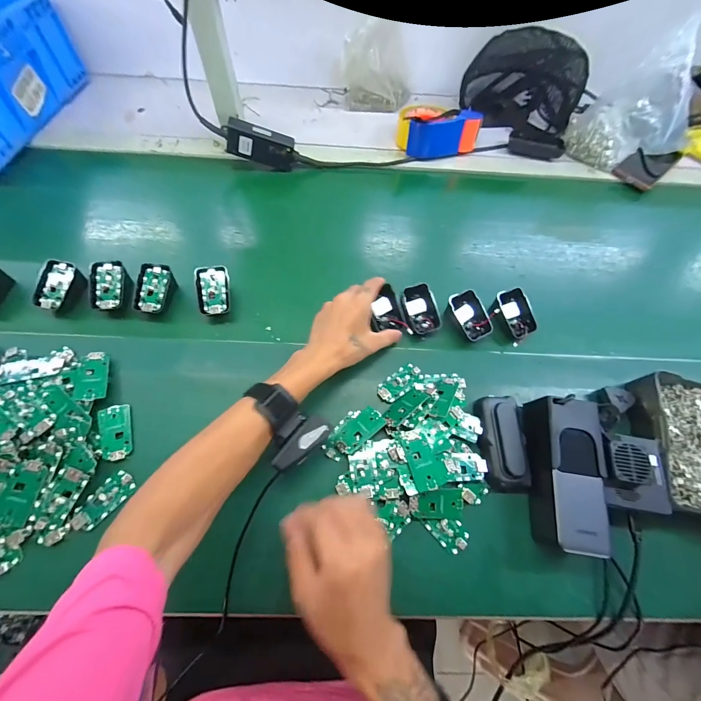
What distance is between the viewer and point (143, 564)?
22.0 cm

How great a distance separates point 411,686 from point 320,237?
67.1cm

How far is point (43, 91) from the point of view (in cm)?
63.0

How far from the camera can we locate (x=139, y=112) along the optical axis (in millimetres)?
679

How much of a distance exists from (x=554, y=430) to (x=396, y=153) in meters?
0.585

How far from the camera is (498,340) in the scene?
18.26 inches

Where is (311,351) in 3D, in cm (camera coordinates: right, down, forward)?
(-4.4, 0.1, 36.5)

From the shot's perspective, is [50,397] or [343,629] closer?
[343,629]

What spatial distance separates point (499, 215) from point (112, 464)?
0.806 meters

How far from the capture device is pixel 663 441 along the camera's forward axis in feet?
1.211

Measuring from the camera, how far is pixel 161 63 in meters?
0.723

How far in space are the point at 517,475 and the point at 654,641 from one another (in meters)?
0.378

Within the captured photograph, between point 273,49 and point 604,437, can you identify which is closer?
point 604,437

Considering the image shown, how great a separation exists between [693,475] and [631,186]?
1.893 feet

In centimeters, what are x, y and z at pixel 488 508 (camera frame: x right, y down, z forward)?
(15.7, 17.9, 36.4)

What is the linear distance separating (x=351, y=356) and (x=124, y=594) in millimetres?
272

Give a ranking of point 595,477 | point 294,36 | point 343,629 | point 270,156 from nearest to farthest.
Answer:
point 343,629 < point 595,477 < point 270,156 < point 294,36

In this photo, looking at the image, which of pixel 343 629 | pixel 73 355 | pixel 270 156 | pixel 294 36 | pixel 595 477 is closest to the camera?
pixel 343 629

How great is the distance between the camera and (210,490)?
10.57 inches

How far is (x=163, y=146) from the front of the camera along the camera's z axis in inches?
24.68

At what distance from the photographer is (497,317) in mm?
465

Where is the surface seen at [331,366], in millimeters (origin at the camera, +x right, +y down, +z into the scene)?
(-21, 18, 363)

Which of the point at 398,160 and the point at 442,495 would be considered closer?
the point at 442,495
